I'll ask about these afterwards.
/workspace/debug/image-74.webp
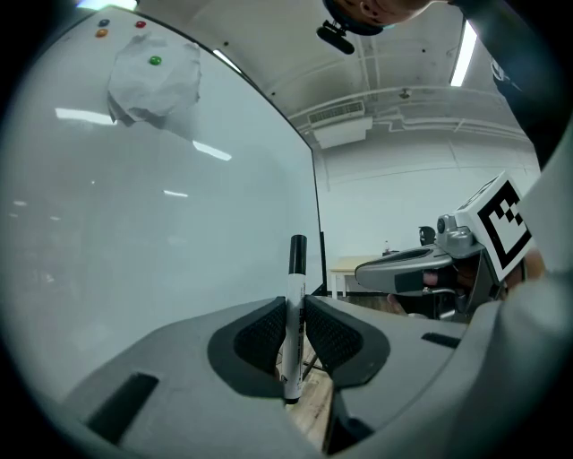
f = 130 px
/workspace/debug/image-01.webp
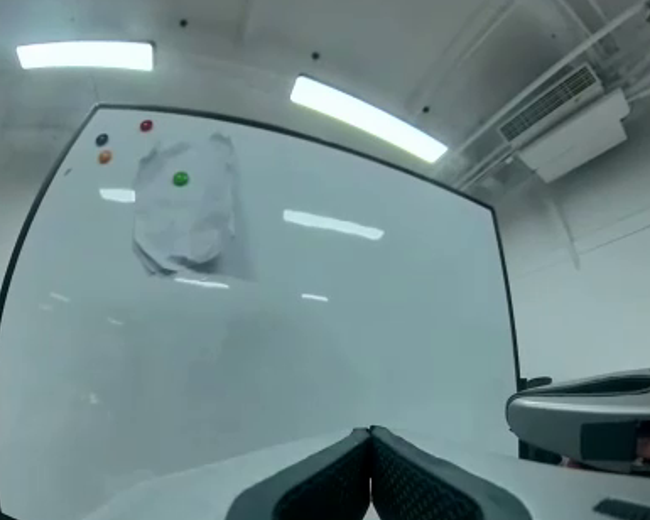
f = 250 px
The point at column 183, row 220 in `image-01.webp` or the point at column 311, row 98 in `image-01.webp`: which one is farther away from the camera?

point at column 311, row 98 in `image-01.webp`

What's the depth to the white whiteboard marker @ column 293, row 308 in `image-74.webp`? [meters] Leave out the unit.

0.1

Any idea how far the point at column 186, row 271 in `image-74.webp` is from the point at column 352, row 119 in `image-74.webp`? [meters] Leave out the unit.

2.6

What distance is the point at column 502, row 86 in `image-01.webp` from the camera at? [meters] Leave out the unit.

1.7

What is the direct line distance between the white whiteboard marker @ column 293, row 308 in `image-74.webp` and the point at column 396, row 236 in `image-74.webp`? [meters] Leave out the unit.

2.5

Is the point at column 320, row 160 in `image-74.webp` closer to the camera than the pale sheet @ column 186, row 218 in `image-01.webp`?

No.

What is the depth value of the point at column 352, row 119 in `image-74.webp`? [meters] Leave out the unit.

1.7

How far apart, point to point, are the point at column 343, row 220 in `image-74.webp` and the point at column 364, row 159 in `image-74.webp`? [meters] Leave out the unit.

1.3

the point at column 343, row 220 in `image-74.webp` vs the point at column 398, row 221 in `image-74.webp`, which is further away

point at column 343, row 220 in `image-74.webp`

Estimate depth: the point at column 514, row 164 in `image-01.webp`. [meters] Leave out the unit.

2.2

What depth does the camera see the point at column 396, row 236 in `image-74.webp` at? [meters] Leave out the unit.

1.9

